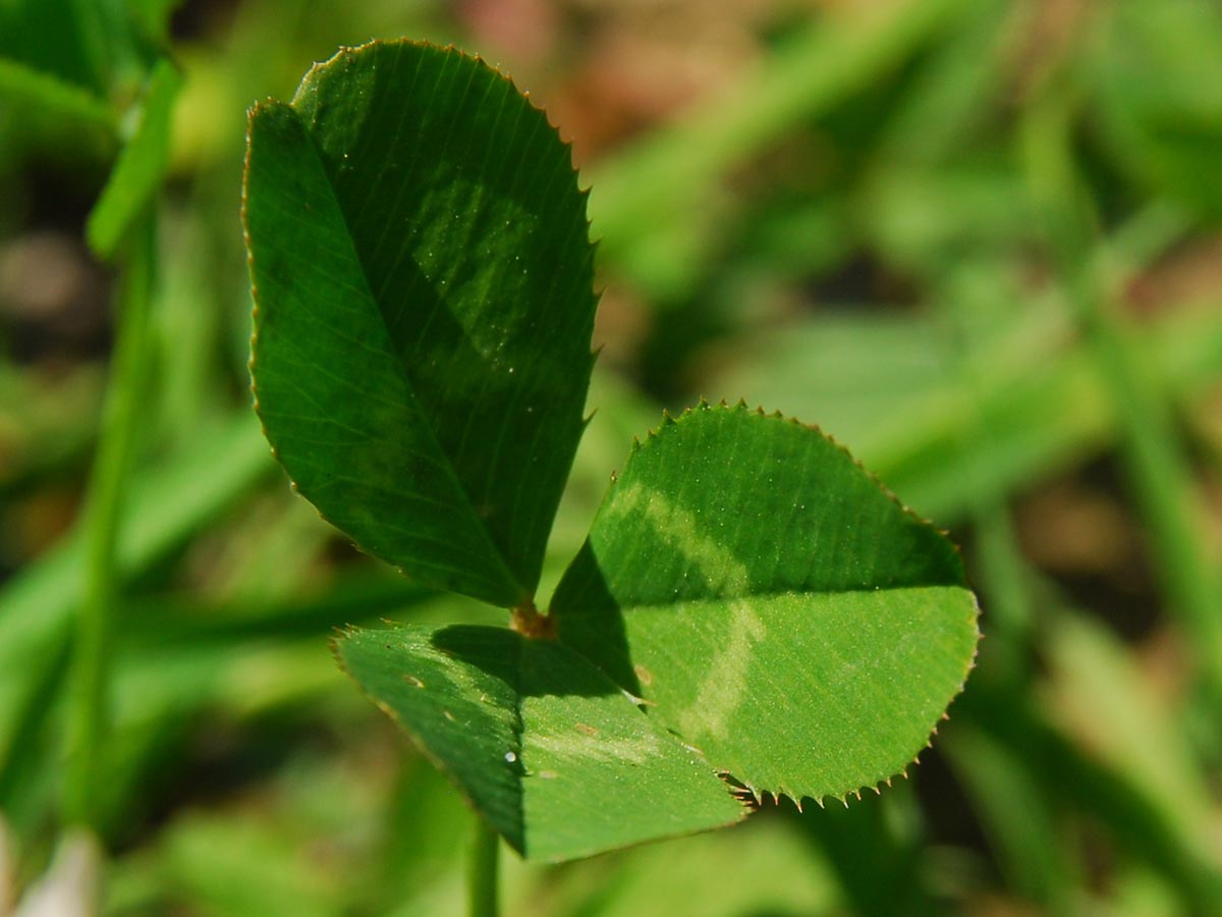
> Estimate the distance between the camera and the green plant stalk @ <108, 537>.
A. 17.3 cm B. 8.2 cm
B
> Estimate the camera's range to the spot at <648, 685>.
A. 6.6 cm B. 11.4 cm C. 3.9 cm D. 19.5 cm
A
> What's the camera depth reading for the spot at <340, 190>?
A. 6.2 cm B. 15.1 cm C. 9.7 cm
A
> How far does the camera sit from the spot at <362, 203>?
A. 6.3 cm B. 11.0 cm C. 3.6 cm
A
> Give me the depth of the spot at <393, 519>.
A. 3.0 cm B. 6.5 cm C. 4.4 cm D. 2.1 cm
B
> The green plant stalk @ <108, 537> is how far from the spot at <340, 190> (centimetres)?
2.7 cm.
